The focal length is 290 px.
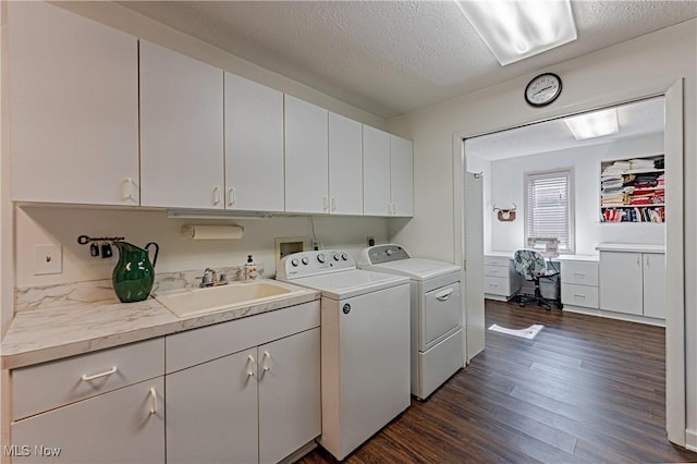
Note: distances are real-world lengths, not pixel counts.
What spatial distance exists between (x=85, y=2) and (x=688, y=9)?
10.5 feet

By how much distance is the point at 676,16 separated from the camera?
1.66 m

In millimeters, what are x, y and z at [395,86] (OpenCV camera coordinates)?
(400, -1227, 2475)

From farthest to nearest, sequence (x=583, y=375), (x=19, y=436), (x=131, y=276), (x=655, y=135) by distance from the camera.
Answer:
(x=655, y=135), (x=583, y=375), (x=131, y=276), (x=19, y=436)

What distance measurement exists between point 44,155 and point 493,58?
2551 mm

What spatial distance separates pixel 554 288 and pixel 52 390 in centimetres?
547

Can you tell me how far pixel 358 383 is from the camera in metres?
1.71

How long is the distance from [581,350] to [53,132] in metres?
4.23

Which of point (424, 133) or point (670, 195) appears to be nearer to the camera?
point (670, 195)

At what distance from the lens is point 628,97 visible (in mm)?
1882

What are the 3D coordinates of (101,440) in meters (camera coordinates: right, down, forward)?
(-0.88, 0.74, 1.04)

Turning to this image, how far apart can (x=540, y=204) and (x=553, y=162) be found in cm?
69

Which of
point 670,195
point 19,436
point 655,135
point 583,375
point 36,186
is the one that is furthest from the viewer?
point 655,135

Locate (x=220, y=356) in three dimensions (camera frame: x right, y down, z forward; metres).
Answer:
(-0.58, 0.56, 1.32)

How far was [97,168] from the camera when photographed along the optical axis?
4.09 ft

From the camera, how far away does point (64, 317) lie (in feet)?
4.04

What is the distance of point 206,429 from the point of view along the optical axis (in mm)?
1281

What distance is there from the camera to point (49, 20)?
115 centimetres

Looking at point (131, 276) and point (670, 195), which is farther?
point (670, 195)

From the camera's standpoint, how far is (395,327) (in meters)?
1.95

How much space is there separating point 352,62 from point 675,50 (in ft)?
6.39

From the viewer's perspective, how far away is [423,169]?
2959mm

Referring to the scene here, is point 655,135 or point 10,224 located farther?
point 655,135
